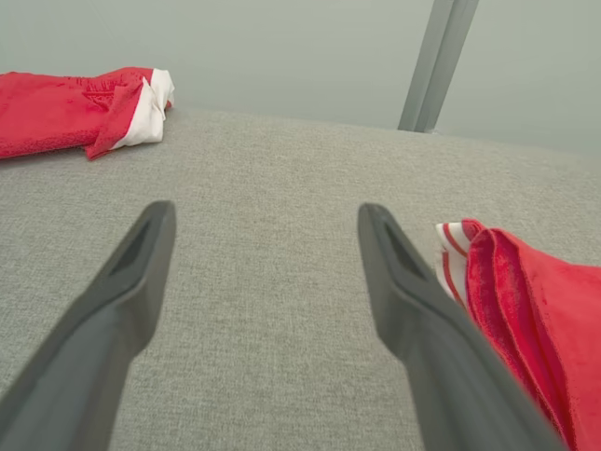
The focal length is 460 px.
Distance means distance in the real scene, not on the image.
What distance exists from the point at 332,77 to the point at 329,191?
1.532 ft

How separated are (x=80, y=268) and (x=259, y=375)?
4.64 inches

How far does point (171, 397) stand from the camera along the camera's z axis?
0.667ft

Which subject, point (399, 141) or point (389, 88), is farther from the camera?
point (389, 88)

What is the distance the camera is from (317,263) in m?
0.283

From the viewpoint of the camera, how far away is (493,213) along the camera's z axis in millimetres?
360

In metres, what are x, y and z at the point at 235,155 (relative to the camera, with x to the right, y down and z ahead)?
(-0.055, -0.059, 0.375)

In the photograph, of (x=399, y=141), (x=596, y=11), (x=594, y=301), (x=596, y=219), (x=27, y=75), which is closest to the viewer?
(x=594, y=301)

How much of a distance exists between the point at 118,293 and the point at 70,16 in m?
0.755

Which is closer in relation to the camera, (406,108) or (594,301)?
(594,301)

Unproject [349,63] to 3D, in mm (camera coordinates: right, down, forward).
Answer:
(82, -269, 747)

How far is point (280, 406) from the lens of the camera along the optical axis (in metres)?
0.210

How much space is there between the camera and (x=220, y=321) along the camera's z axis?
0.238 meters

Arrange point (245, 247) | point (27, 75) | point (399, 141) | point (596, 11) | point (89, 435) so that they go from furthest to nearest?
point (596, 11), point (399, 141), point (27, 75), point (245, 247), point (89, 435)

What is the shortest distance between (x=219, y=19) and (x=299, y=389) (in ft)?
2.068

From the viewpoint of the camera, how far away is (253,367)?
0.222 metres

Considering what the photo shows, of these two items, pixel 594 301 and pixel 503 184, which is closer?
pixel 594 301

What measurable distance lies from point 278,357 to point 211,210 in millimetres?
120

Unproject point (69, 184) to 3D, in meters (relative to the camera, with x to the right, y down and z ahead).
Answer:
(-0.165, -0.029, 0.308)

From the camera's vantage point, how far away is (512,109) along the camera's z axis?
0.825 metres

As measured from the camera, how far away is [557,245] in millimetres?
338

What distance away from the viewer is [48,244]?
0.849ft
